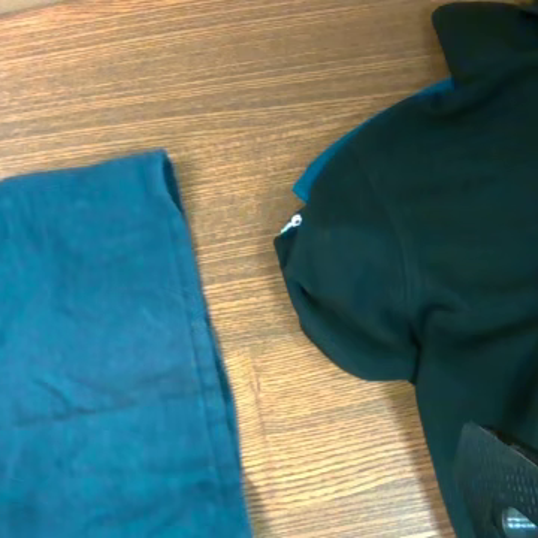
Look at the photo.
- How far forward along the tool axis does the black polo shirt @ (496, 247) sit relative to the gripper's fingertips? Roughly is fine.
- 21cm.
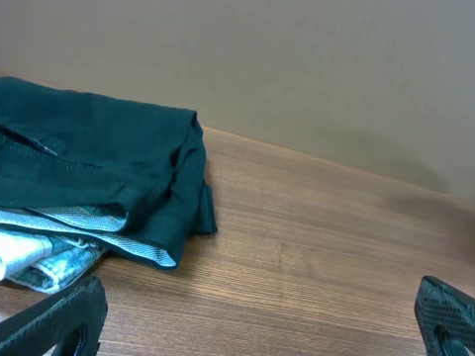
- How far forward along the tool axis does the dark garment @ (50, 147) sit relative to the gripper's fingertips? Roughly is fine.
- 22cm.
